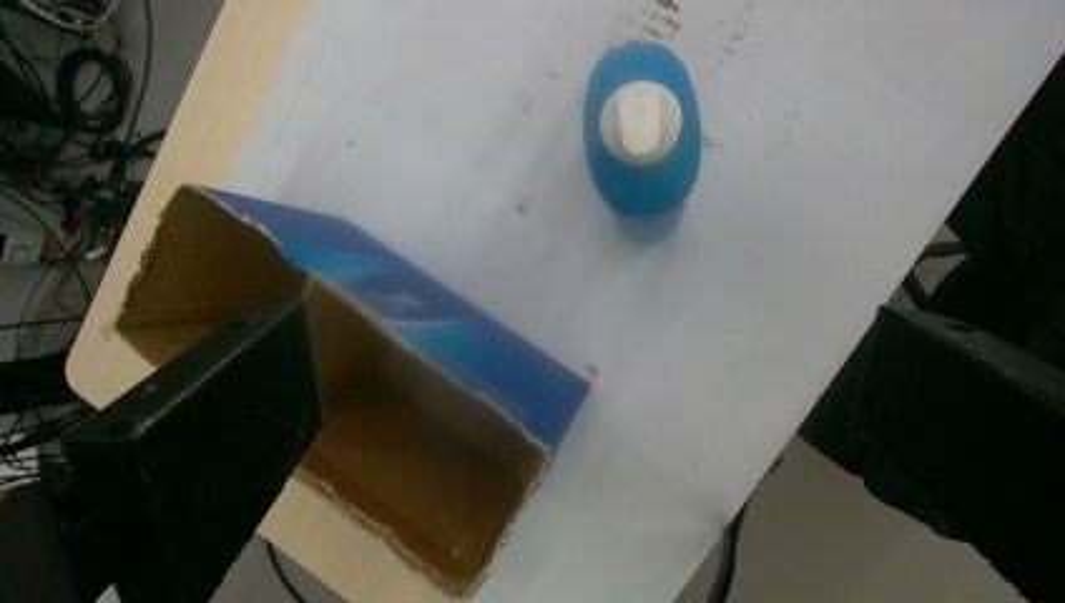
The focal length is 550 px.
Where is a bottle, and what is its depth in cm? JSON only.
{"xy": [641, 124], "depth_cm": 21.1}
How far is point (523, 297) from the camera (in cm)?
42.6
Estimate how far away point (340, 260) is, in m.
0.332
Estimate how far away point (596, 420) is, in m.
0.420
